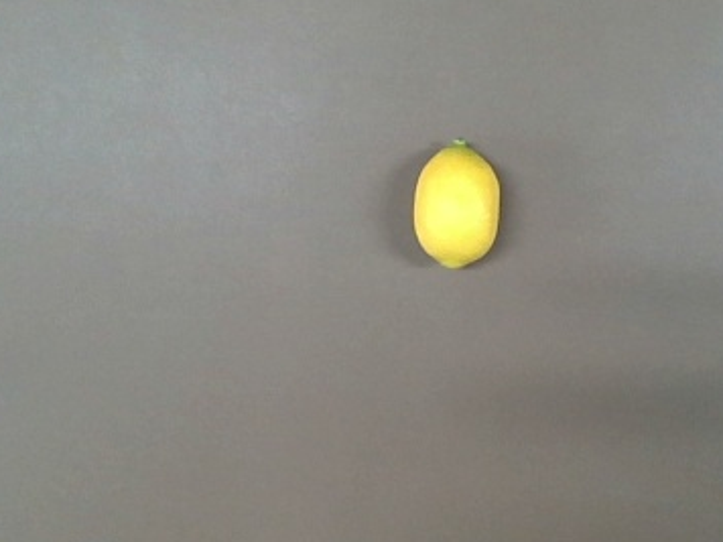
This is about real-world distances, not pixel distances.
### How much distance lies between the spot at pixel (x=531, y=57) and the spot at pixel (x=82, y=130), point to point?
34.9 centimeters

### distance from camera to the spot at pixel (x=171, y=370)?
63.7 centimeters

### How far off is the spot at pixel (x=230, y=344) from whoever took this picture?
63.2 centimeters

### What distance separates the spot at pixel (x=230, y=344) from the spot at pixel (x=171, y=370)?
5.3 centimeters

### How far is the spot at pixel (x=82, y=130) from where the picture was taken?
62.1 centimeters

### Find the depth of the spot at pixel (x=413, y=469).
63.4 centimeters

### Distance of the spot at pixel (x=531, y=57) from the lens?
59.6 centimeters

